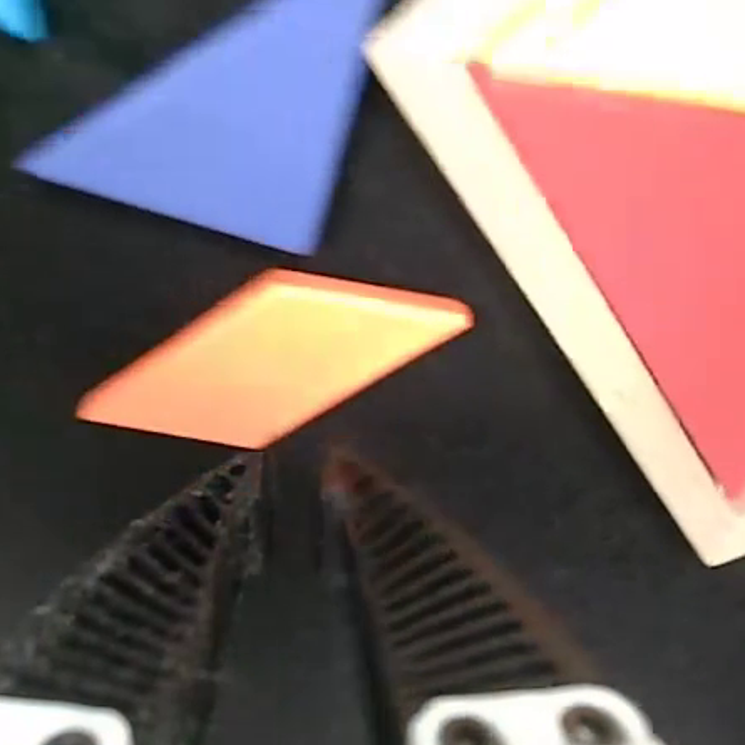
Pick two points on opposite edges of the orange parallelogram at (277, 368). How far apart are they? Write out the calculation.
Actual size ≈ 2.9 cm
Opposite edges: (233, 293), (307, 420)
Apparent size = sqrt((307 - 233)^2 + (420 - 293)^2) = 147 px
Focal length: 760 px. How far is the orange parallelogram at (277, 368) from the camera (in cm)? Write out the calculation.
Depth = focal length * actual size / apparent size = 760 * 2.9 / 147 = 15.0 cm
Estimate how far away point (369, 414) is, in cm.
15.1
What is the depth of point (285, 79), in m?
0.12
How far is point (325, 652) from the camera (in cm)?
18.5
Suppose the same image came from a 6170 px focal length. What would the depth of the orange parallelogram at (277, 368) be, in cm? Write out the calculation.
Depth = focal length * actual size / apparent size = 6170 * 2.9 / 147 = 121.7 cm
